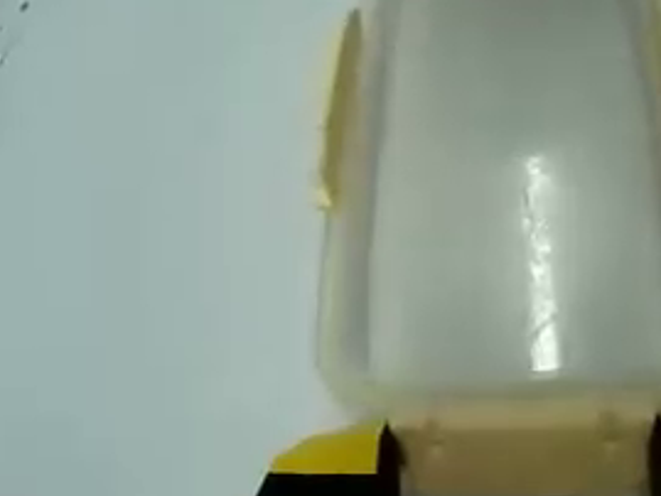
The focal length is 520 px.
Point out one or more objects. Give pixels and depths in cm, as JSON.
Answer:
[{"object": "white table", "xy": [89, 276], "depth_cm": 21.3}]

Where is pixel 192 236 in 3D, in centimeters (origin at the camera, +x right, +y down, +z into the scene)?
(-5.4, -0.3, 19.7)

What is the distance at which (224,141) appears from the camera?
0.21 metres

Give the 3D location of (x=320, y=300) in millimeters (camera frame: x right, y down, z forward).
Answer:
(-4, 17, 168)

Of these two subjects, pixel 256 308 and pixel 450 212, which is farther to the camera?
pixel 256 308

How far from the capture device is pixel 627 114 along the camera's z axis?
5.49 inches

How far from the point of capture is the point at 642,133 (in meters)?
0.14

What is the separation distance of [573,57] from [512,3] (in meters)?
0.04

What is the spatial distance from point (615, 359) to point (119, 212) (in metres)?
0.20

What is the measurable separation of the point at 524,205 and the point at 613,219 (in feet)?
0.09

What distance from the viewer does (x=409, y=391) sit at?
0.464ft

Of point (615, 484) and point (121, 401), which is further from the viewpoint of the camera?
point (121, 401)

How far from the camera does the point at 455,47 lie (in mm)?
172

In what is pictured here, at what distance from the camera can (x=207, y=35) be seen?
236 millimetres

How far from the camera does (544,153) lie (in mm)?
145

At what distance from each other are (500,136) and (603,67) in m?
0.05

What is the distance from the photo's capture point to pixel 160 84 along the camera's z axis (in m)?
0.24

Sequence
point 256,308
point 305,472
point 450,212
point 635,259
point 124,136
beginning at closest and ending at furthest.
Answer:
point 305,472 → point 635,259 → point 450,212 → point 256,308 → point 124,136
